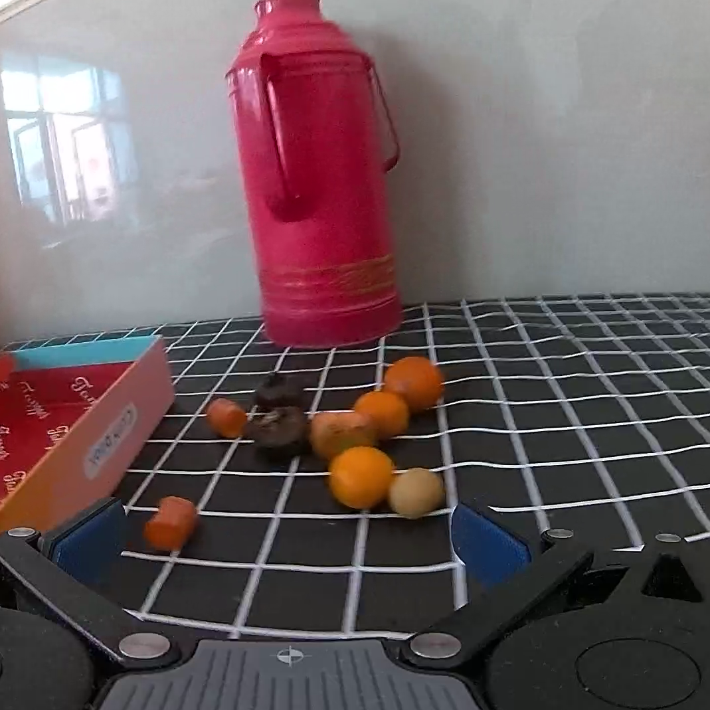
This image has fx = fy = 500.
Would you say the pale round fruit near <416, 492> is wider than 7 centimetres?
Answer: no
Which is closer: the pale round fruit near <416, 492>, the tall red thermos near <317, 190>?
Answer: the pale round fruit
